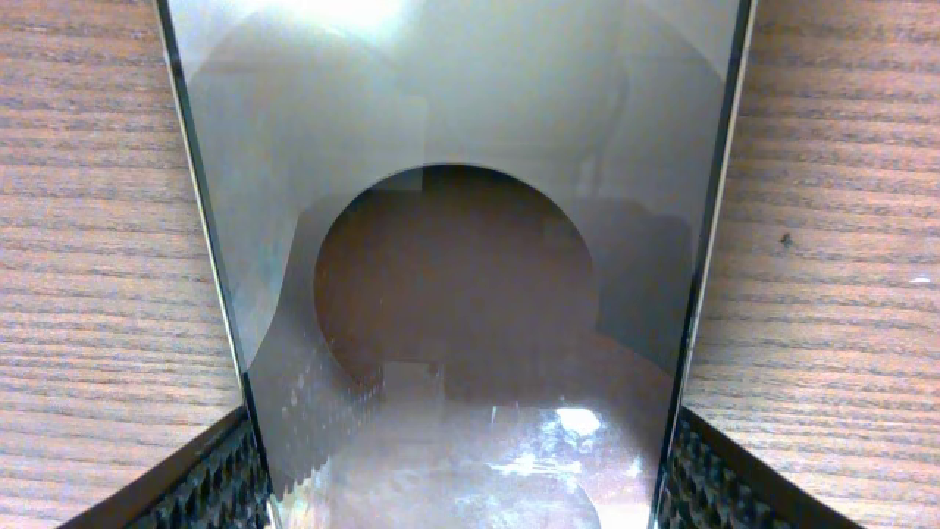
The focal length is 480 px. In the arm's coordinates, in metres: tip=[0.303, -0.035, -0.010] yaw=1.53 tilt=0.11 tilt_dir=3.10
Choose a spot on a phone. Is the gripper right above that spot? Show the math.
Phone: at (458, 152)
Where the gripper would land: (468, 431)
Offset right in the image ≈ -0.001 m
Offset up in the image ≈ 0.055 m
Image right, in the arm's axes = (cos(yaw), sin(yaw)) = (cos(1.53), sin(1.53)) = (0.041, 0.999)
Image up, in the arm's axes = (-sin(yaw), cos(yaw)) = (-0.999, 0.041)
Move = offset right × image right + offset up × image up = -0.001 × (0.041, 0.999) + 0.055 × (-0.999, 0.041) = (-0.055, 0.001) m
Goal = tip + move = (0.303, -0.035) + (-0.055, 0.001) = (0.248, -0.034) m
Length of the move = √((-0.055)² + 0.001²) = 0.055 m
Lined up (within 0.02 m)? 0.055 ≥ 0.02, so no
